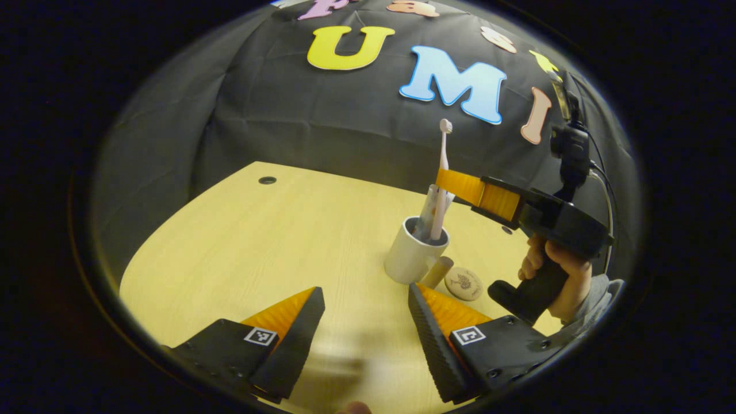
Tell me the distance from the camera to the spot at (357, 351). Tell me briefly. About 18.3 centimeters from the camera.
is the spot at (258, 246) closer than 15 centimeters to the camera
Answer yes or no. No
Please tell me the depth of the spot at (387, 117) as seen from the camera. Tell me briefly. 54.7 centimeters.
What distance is the spot at (294, 216) from the camera at? Tell me briefly. Somewhere near 41.8 centimeters.
Can you tell me whether the spot at (288, 257) or the spot at (494, 240) is closer to the camera? Tell me briefly. It's the spot at (288, 257).
What's the distance from my viewpoint to the spot at (407, 237)? Tell me briefly. Its depth is about 27.3 centimeters.
Let me check the distance from the spot at (494, 240) to the spot at (387, 117). Tell me briefly. 61.9 centimeters or so.
